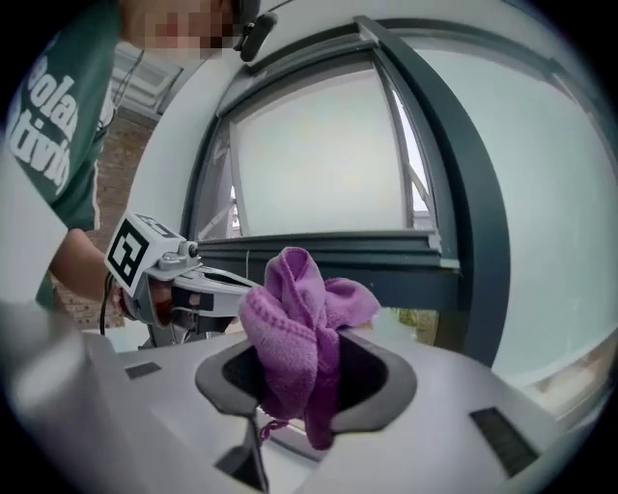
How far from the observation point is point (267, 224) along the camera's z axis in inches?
25.37

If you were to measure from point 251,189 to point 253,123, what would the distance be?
1.235 feet

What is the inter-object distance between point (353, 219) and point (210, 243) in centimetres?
50.1

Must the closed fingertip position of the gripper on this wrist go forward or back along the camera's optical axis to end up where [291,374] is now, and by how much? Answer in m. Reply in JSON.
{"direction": "back", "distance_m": 0.043}

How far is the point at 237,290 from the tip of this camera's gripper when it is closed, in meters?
0.080

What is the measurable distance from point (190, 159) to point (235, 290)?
0.779 metres

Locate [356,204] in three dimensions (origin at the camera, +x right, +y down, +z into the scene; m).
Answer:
(0.167, -0.162, 0.477)

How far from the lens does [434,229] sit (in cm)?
18.6

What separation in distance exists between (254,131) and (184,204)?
0.494 metres

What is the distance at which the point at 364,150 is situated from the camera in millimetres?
431

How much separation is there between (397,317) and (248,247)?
39.7cm

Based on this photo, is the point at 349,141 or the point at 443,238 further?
the point at 349,141

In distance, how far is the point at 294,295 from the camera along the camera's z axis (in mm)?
78

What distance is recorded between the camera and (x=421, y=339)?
25.1cm

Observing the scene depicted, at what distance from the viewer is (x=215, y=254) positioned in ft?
1.368

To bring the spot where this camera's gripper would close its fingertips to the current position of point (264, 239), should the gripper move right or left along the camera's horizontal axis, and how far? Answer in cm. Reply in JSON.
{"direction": "left", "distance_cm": 9.7}

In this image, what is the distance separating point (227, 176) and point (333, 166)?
0.551m

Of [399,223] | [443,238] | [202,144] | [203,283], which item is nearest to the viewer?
[203,283]

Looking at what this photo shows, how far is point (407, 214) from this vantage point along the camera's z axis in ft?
1.371

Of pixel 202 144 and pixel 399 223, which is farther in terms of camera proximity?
pixel 202 144

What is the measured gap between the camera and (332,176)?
0.493m

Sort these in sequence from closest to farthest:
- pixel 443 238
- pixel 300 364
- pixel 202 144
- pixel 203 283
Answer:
pixel 300 364 < pixel 203 283 < pixel 443 238 < pixel 202 144

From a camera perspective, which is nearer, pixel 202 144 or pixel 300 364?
pixel 300 364

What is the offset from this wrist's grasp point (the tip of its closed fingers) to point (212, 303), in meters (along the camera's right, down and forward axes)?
(-0.092, 0.002, 0.025)

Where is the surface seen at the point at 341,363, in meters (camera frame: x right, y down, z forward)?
(0.021, 0.070, 0.077)

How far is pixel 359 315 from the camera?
0.308 feet

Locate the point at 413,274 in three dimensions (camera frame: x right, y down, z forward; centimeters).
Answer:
(16.9, 3.8, 20.3)
